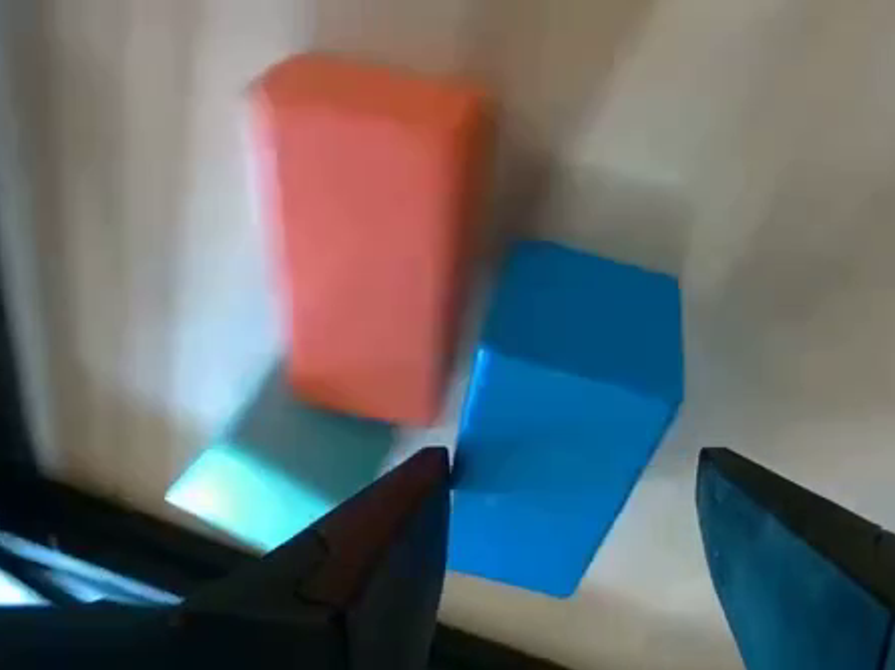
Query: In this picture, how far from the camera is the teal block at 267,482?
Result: 12.2cm
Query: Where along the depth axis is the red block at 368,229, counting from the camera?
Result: 10.0cm
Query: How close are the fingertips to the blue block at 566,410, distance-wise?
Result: 1.6cm
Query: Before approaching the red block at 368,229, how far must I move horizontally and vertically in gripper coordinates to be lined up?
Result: 3.4cm to the left, 4.1cm up
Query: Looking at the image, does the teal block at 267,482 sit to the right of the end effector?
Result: no
